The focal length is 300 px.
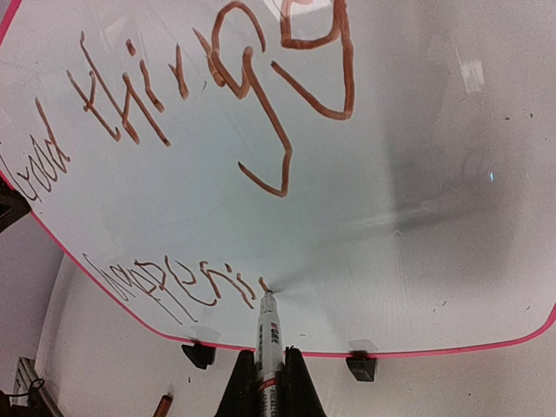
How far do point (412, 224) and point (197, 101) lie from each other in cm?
9.1

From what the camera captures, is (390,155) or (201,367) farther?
(201,367)

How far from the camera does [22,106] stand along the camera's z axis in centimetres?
12.0

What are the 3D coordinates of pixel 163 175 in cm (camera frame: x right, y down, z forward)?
(-4.8, -1.5, 12.6)

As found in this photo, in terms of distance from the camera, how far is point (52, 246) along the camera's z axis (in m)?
0.56

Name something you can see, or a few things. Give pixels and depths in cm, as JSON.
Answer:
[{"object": "board", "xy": [391, 156], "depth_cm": 9.2}, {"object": "white marker", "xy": [268, 334], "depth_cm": 10.7}]

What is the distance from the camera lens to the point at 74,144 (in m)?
0.13

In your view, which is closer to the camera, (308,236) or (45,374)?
(308,236)

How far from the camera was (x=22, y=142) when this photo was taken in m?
0.14

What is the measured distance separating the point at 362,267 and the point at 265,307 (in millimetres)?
48

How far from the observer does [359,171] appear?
0.326 feet

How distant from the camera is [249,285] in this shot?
0.539 feet

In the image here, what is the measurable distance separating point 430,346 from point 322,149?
153 mm

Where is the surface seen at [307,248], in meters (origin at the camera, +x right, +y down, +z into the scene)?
(0.016, 0.017, 0.132)

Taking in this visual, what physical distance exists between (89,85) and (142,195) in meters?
0.06

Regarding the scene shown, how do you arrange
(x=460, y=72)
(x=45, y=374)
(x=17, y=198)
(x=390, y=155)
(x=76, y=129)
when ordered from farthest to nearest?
1. (x=45, y=374)
2. (x=17, y=198)
3. (x=76, y=129)
4. (x=390, y=155)
5. (x=460, y=72)

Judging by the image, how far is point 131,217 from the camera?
0.505 ft

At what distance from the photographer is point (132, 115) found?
0.11 meters
